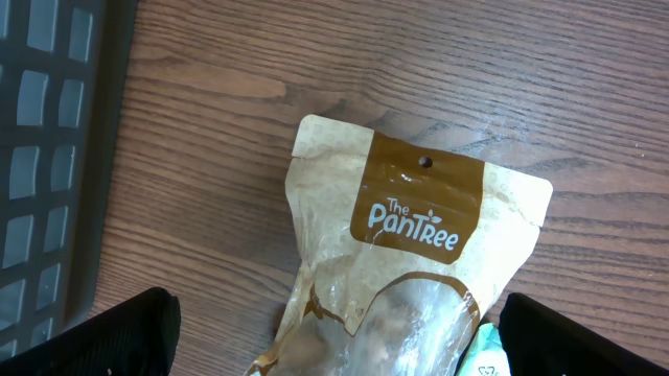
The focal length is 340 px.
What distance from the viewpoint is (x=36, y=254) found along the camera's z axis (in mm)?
183

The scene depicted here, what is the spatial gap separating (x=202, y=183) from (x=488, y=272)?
7.60 inches

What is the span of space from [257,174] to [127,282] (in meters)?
0.133

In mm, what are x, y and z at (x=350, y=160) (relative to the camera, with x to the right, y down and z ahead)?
(8, -16, 191)

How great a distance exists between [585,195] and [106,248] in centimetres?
32.5

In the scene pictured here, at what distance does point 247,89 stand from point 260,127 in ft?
0.086

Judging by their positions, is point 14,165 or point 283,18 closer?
point 14,165

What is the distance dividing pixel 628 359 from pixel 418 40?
0.609 ft

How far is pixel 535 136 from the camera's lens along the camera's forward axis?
199 millimetres

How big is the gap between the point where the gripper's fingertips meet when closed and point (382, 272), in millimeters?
92

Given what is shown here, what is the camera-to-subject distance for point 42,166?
0.173m

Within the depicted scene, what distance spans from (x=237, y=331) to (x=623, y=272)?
252 mm

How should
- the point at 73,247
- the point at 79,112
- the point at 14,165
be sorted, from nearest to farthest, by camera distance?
the point at 14,165 → the point at 79,112 → the point at 73,247

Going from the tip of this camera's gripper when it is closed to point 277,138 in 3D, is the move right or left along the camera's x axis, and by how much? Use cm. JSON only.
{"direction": "left", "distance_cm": 3.7}

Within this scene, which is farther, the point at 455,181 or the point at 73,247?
the point at 73,247

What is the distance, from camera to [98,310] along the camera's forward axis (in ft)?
0.846

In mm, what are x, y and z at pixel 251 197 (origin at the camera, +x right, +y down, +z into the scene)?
(-57, 6, 230)

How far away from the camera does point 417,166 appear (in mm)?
193

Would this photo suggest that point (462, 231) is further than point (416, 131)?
No

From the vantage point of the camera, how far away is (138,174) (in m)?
0.239

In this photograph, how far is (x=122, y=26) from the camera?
213 millimetres

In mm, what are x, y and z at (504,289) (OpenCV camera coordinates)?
(106, 64, 212)

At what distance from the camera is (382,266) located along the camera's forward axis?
0.599ft

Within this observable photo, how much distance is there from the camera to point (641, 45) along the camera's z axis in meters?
0.187

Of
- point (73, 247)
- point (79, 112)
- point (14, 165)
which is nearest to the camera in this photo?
point (14, 165)

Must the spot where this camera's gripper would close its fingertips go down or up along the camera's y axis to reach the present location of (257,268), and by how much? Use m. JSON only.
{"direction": "down", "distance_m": 0.022}

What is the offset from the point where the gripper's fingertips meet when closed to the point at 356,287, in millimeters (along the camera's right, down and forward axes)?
(12, 19, 87)
